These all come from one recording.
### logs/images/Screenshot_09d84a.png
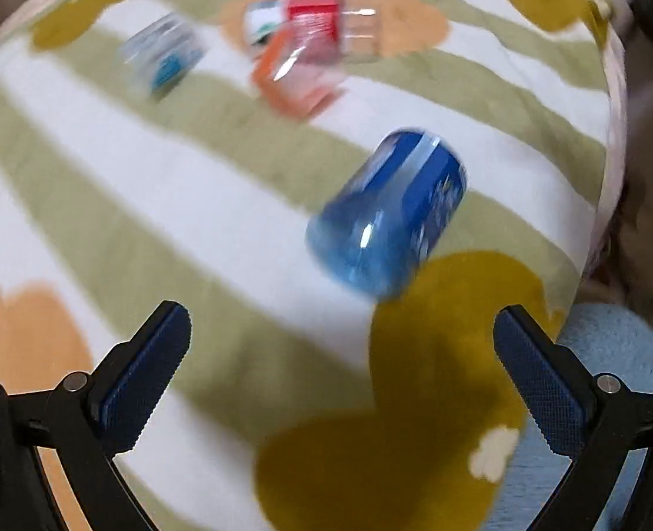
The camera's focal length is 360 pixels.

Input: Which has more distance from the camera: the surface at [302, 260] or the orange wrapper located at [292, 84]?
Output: The orange wrapper located at [292, 84].
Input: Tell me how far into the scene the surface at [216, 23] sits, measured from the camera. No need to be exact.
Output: 315 mm.
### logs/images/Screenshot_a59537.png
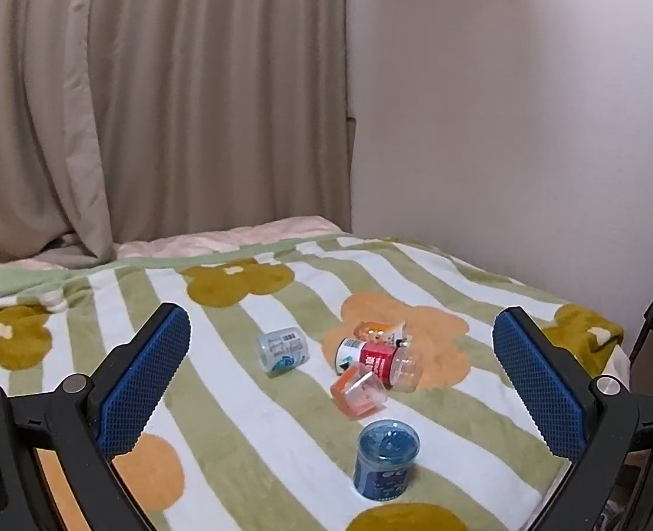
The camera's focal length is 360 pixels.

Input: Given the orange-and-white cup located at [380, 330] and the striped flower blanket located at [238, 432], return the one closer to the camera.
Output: The striped flower blanket.
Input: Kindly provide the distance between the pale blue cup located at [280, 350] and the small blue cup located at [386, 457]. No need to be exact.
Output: 266 mm.
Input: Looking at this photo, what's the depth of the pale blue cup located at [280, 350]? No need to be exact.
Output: 554 mm.
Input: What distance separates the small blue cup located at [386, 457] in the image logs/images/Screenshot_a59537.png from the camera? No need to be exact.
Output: 331 mm.
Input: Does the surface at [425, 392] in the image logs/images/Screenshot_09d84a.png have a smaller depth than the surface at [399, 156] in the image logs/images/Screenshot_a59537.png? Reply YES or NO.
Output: YES.
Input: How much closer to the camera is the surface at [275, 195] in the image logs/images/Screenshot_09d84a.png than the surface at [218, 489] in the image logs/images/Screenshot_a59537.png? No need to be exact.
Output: 100 mm.
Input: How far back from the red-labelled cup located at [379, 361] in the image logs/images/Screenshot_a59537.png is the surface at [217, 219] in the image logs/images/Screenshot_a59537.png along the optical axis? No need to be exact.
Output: 719 mm.
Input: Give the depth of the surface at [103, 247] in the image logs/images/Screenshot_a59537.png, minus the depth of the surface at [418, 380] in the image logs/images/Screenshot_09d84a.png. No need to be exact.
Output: 602 mm.
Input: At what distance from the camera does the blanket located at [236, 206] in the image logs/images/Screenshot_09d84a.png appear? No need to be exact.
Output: 241 mm.
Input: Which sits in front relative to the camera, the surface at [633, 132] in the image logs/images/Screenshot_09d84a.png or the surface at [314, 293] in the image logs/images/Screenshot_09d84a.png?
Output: The surface at [314, 293] in the image logs/images/Screenshot_09d84a.png.
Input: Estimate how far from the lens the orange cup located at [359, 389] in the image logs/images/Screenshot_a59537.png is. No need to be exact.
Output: 485 mm.
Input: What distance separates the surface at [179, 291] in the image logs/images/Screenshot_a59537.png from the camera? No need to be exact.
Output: 725 mm.
